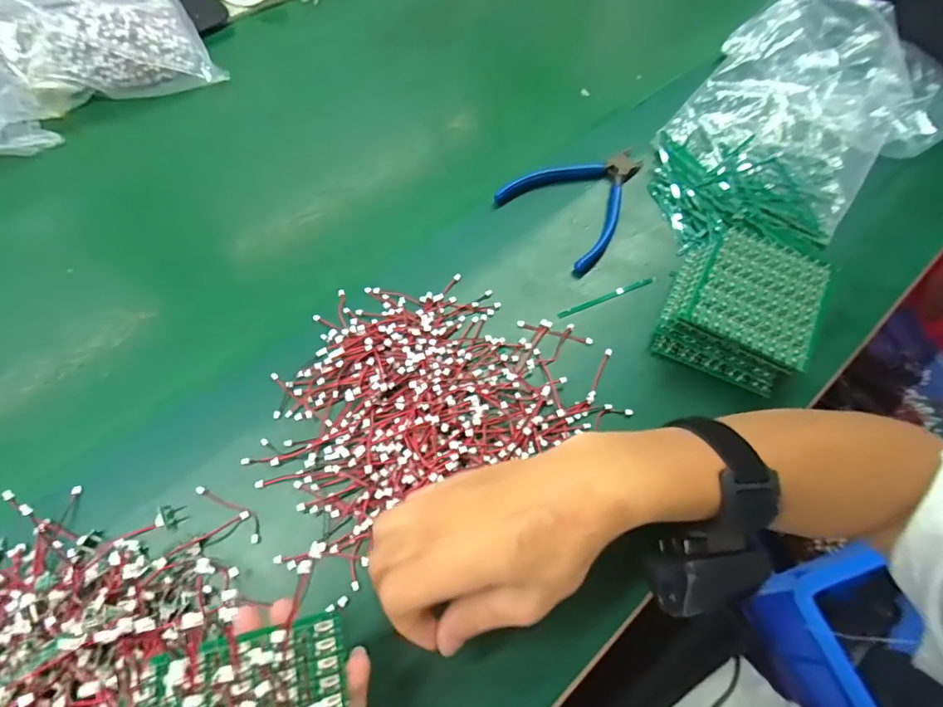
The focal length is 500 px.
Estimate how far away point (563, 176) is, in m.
0.438
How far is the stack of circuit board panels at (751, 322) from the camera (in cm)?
36.5
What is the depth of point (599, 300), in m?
0.395
